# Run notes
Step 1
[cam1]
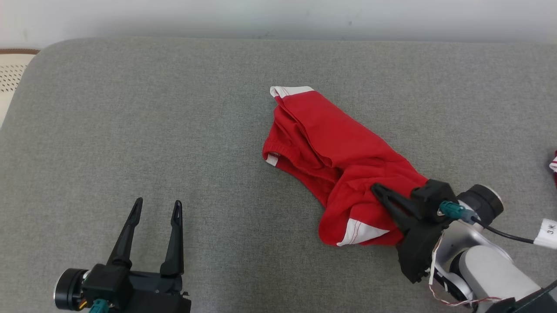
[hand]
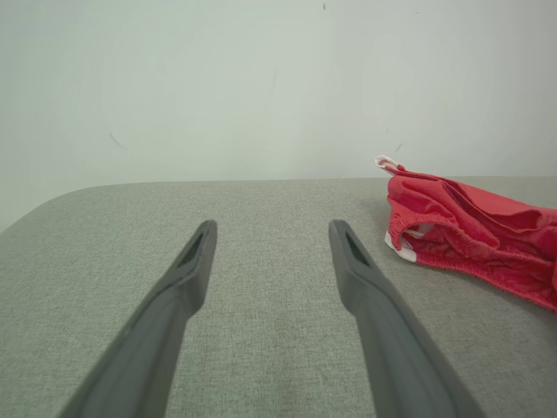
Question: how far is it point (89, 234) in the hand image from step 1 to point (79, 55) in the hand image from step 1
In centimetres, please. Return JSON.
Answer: {"value_cm": 34.9}

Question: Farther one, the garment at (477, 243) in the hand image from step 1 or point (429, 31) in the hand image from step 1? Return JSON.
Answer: {"value": "point (429, 31) in the hand image from step 1"}

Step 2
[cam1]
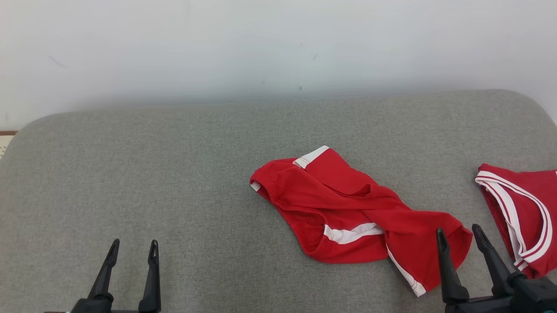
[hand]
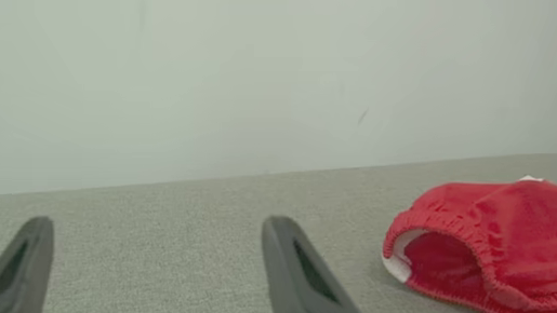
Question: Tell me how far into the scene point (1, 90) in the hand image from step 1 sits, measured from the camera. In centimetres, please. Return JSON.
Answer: {"value_cm": 45.9}

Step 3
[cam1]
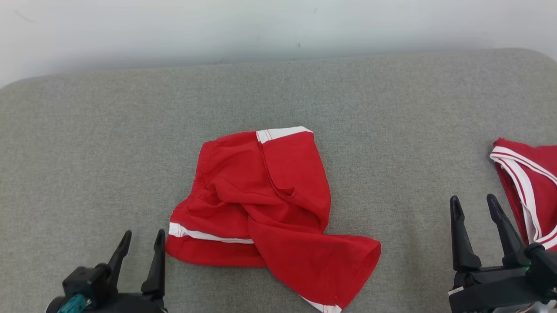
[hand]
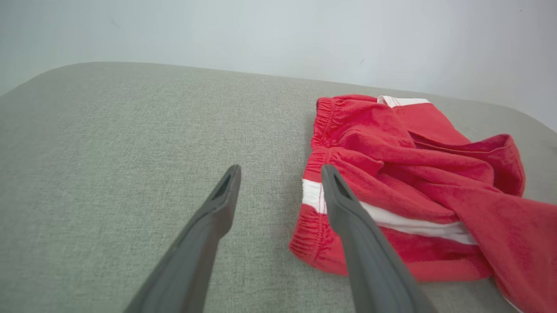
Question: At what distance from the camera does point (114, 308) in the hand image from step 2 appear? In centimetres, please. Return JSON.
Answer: {"value_cm": 27.3}

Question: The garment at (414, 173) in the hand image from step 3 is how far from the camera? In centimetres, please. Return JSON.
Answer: {"value_cm": 17.1}

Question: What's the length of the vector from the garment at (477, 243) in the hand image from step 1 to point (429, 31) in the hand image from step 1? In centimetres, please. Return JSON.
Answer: {"value_cm": 43.4}

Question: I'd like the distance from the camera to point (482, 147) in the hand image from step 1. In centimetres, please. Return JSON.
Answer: {"value_cm": 58.8}

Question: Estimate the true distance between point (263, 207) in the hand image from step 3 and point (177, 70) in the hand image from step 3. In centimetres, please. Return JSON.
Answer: {"value_cm": 27.6}

